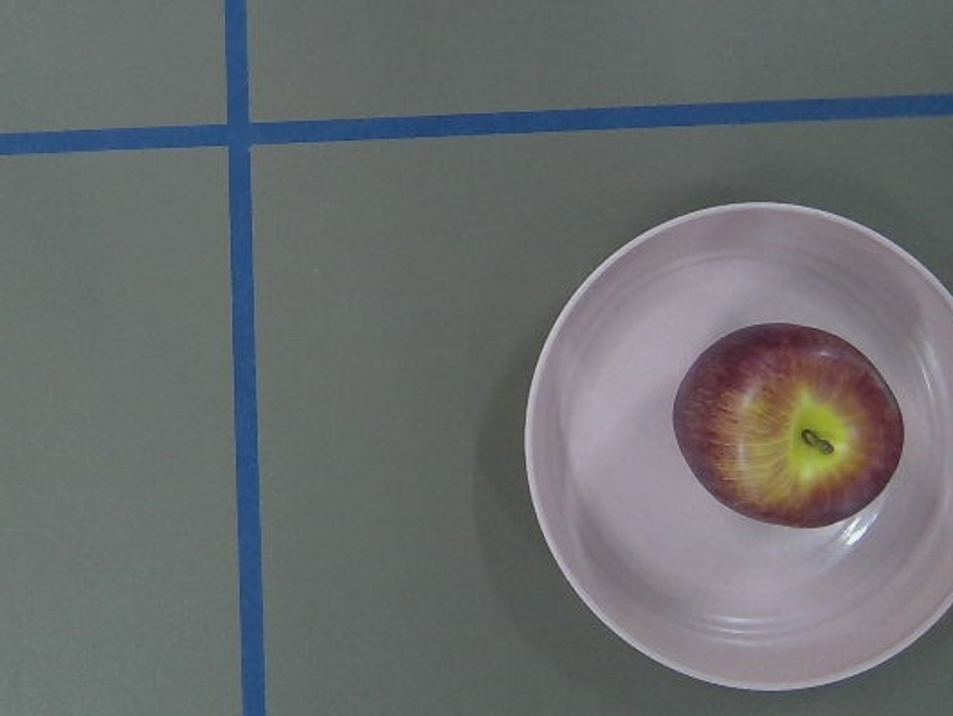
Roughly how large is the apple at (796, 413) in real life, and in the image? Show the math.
Physical size ≈ 7.4 cm
Edges: (734, 507), (845, 341)
Apparent size = √((845 - 734)² + (507 - 341)²) = 200 px
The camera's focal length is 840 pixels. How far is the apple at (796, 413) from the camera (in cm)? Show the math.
Distance from the camera = focal length · physical size / apparent size = 840 · 7.4 / 200 = 31.1 cm
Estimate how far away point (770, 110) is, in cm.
38.4
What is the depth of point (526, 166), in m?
0.38
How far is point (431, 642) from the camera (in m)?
0.37
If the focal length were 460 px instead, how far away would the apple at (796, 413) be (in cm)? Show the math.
Distance from the camera = focal length · physical size / apparent size = 460 · 7.4 / 200 = 17.0 cm
